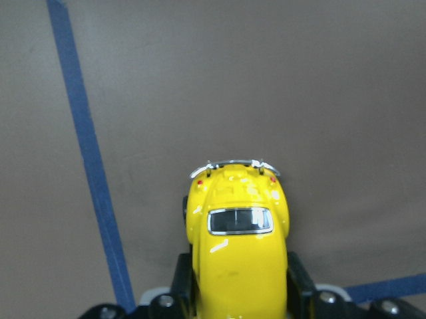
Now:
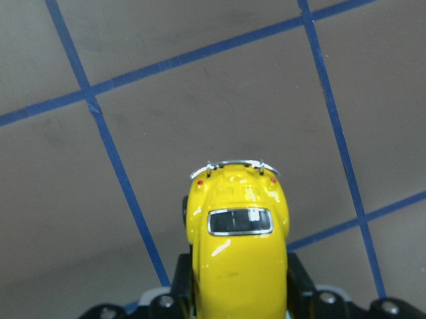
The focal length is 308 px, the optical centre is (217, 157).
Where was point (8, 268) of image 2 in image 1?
out of view
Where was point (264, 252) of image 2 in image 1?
moved
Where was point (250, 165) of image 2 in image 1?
moved
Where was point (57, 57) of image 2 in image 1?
[91, 265]
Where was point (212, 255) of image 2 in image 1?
moved
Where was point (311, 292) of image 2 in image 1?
on the gripper
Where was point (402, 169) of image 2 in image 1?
out of view
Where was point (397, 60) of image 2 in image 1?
out of view
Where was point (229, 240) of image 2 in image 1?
moved
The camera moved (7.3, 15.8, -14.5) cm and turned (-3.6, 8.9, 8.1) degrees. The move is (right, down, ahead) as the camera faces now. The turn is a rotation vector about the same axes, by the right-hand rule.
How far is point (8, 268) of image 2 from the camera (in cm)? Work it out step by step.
Match in image 1: out of view, so can't triangulate
Estimated depth ≈ 32.6 cm
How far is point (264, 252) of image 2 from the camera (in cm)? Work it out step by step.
Match in image 1: it moved, so can't triangulate
Estimated depth ≈ 12.6 cm
